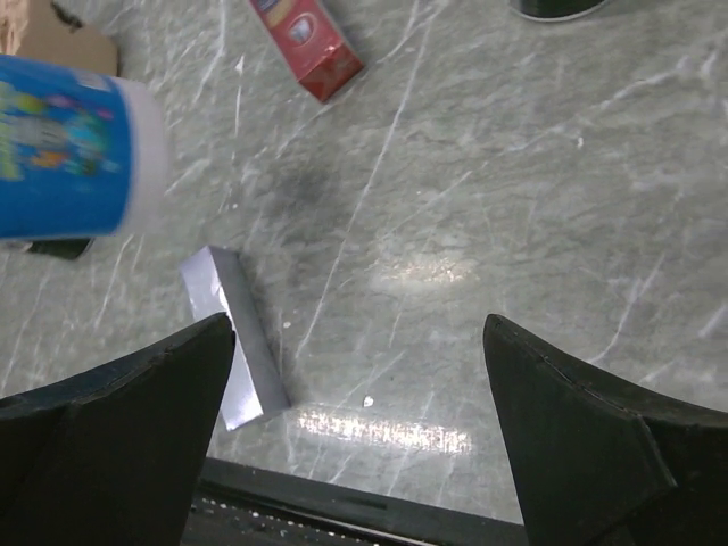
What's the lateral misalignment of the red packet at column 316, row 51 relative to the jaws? Left 47 mm
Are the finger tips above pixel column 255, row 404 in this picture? Yes
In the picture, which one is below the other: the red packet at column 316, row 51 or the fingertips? The fingertips
